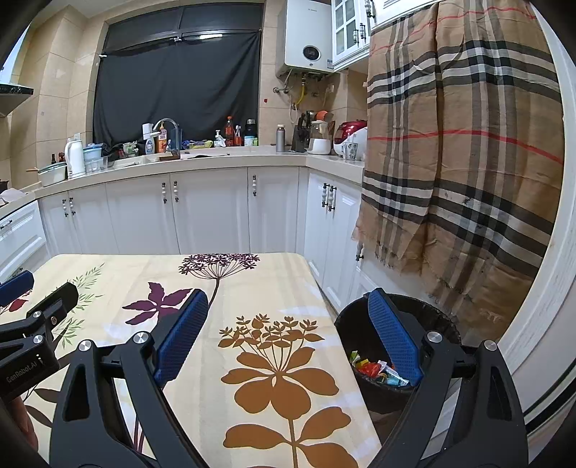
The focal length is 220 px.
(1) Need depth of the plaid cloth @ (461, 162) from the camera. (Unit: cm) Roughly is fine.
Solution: 32 centimetres
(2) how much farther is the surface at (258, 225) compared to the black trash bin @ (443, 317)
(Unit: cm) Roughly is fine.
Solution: 93 centimetres
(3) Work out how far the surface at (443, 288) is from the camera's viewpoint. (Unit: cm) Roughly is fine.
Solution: 38 centimetres
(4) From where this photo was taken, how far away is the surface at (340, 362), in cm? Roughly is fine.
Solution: 24 centimetres
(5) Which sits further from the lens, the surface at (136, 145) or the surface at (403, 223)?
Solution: The surface at (136, 145)
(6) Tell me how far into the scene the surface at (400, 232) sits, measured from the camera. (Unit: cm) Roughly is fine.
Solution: 52 centimetres
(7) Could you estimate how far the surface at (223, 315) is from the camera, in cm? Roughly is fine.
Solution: 31 centimetres
